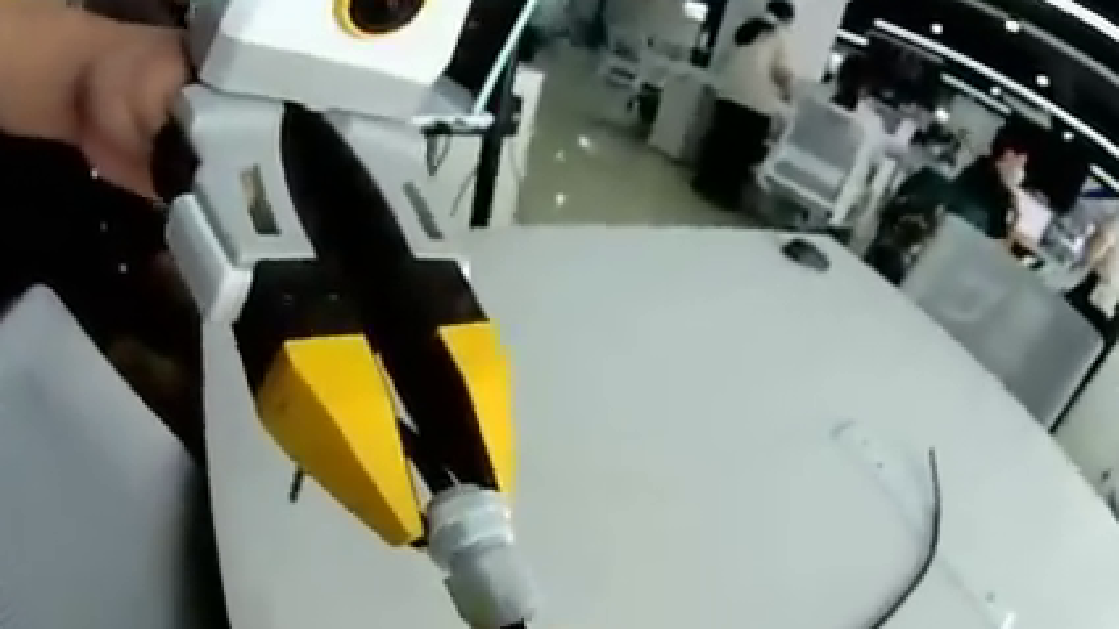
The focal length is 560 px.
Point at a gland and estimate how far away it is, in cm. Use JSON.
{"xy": [475, 540], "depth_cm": 11.5}
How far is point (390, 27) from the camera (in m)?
0.136
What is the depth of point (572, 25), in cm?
477.0
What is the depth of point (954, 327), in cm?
85.0
